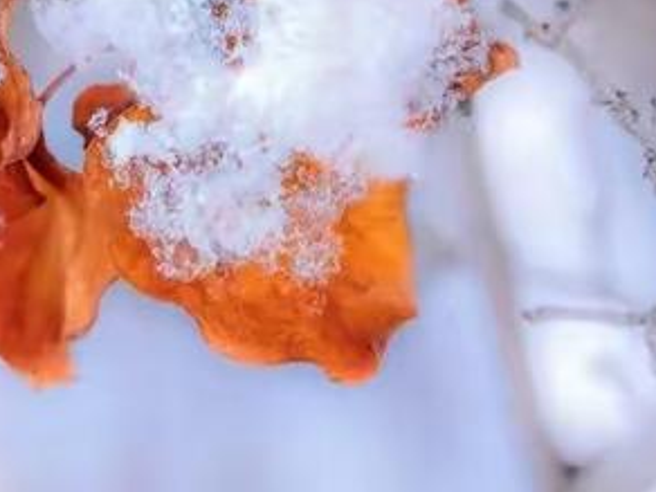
From the look of it, the orange leaf located at (272, 290) is 18.9 cm from the camera.
The depth of the point at (234, 131) is 18.6 cm.
The range from the camera to the point at (111, 25) is 18.9 cm.
The estimated depth of the point at (371, 180) from the camera is 18.5 cm.
From the look of it, the point at (160, 68) is 18.8 cm from the camera.
The real-world distance between the orange leaf located at (272, 290) and the point at (111, 25) is approximately 2.2 cm.
A string stretched from the point at (371, 180) to the point at (234, 131) would measure 1.0 cm.
